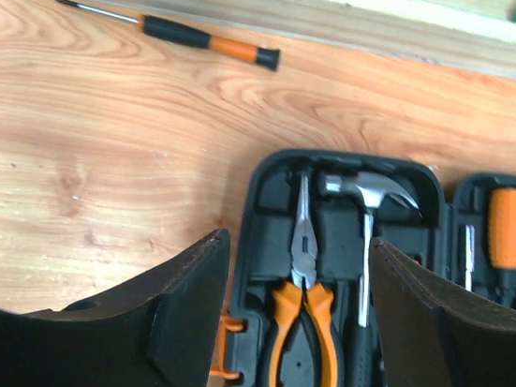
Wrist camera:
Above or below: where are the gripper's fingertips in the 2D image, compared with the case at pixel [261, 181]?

The gripper's fingertips appear below the case at pixel [261, 181] in the 2D image.

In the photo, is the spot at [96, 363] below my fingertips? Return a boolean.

True.

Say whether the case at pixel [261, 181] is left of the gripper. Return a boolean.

True

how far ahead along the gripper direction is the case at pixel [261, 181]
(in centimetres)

It's 7.7 cm.

